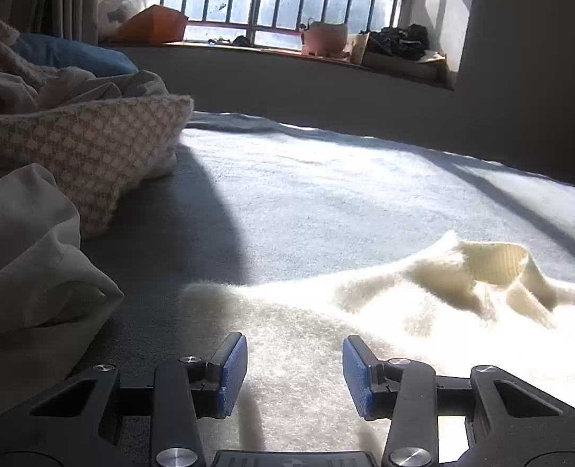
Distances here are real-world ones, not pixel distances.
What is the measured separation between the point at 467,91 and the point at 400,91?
11.16 inches

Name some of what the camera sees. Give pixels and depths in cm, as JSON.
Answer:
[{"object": "pot", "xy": [325, 38], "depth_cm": 168.3}, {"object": "grey bed cover", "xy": [346, 189], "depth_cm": 50.9}, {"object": "blue pillow", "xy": [76, 54], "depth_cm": 56.4}, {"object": "pink-and-white checked knit", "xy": [44, 130], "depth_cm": 25.8}, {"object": "fuzzy cream sweater", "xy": [399, 321], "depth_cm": 25.3}]

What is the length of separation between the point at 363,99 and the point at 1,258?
4.675 ft

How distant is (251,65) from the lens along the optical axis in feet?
4.53

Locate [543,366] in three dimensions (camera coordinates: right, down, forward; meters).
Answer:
(0.177, 0.090, 0.221)

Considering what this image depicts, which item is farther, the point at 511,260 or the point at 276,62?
the point at 276,62

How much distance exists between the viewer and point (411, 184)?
578 millimetres

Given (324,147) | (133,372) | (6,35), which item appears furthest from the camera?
(324,147)

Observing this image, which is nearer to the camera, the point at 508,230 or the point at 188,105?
the point at 188,105

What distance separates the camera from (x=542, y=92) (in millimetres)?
1323

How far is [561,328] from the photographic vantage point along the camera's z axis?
0.27m

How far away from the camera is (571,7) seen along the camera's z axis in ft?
3.77

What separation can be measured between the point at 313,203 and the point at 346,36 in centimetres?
156.9

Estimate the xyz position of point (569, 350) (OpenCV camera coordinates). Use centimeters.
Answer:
(21.9, 8.8, 24.0)

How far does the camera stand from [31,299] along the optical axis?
179mm

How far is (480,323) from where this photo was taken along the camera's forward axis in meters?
0.26

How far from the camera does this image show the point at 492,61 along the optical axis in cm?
131.8

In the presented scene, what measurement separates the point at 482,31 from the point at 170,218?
1482 mm
